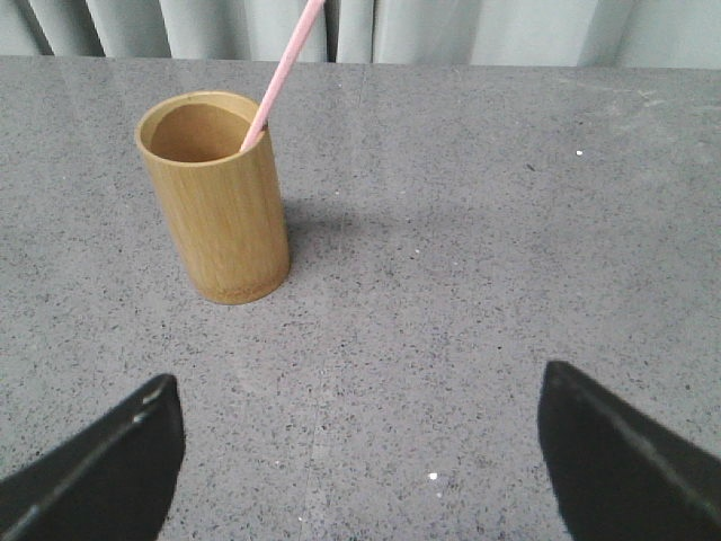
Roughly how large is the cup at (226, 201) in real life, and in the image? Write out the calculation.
Real size ≈ 14.8 cm
Edges: (186, 93), (262, 296)
Size in the image = √((262 − 186)² + (296 − 93)²) = 217 px
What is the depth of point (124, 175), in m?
0.517
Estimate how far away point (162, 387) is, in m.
0.104
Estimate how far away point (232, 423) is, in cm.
34.6
